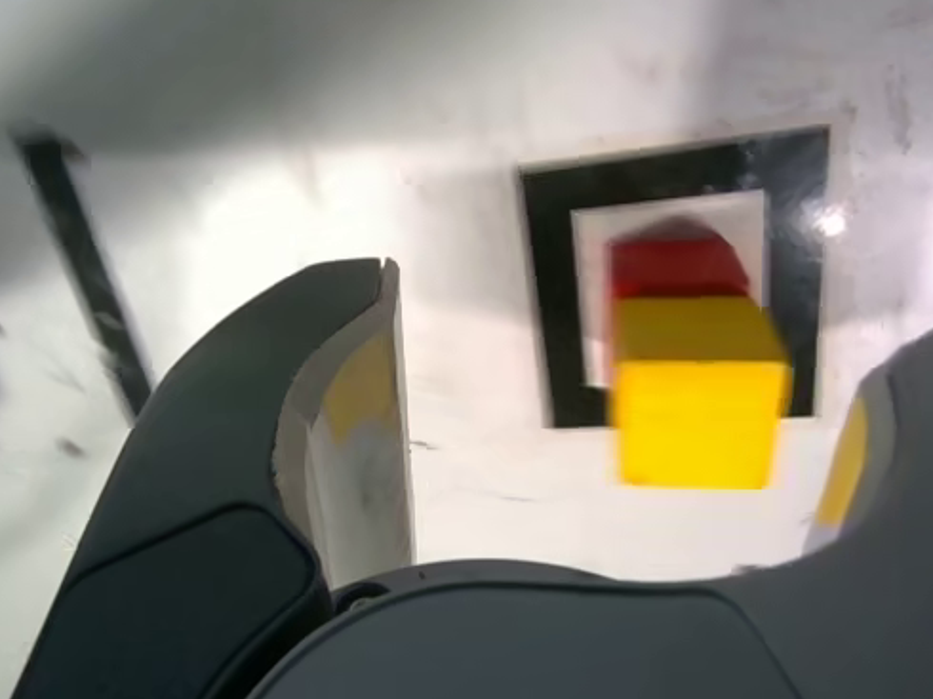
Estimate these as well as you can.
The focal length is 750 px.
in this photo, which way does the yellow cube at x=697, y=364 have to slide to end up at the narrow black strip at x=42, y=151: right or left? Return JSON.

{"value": "left"}

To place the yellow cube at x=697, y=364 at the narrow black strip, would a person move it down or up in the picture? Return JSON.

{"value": "up"}

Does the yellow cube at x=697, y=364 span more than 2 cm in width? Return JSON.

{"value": true}

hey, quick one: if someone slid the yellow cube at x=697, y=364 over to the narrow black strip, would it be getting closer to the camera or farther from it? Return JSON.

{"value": "farther"}

